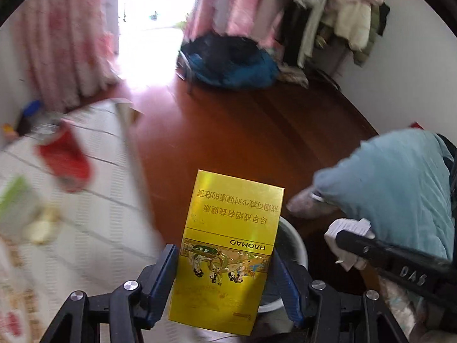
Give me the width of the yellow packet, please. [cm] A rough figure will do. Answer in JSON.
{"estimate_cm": 5}
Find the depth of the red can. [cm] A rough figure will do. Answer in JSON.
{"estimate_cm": 16}
